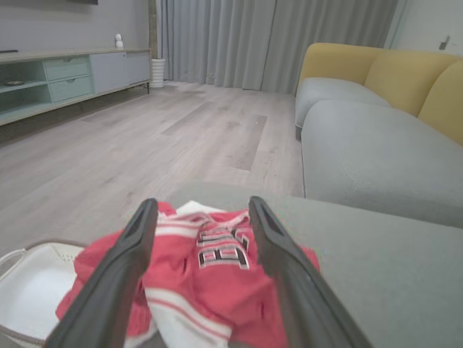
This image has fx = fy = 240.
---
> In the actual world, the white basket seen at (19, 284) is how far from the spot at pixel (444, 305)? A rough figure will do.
about 33 inches
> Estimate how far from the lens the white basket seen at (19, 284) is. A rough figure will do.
about 20 inches
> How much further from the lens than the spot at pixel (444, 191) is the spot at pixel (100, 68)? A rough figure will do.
about 52 inches
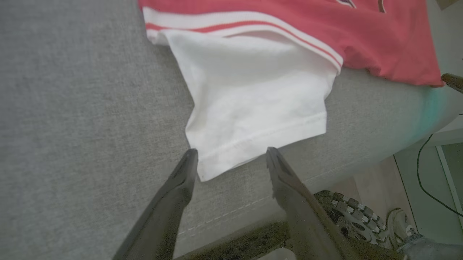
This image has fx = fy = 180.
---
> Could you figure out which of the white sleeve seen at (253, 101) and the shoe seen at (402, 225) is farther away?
the shoe
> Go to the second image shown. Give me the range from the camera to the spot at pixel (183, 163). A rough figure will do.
about 4 inches
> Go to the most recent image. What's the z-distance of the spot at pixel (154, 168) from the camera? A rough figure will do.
about 4 inches
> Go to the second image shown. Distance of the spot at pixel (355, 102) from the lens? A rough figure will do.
about 7 inches
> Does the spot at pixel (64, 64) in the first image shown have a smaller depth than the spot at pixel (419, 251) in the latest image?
no
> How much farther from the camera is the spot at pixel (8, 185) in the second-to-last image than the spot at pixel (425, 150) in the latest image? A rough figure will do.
12 inches
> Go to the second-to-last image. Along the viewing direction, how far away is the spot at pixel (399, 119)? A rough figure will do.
about 49 inches
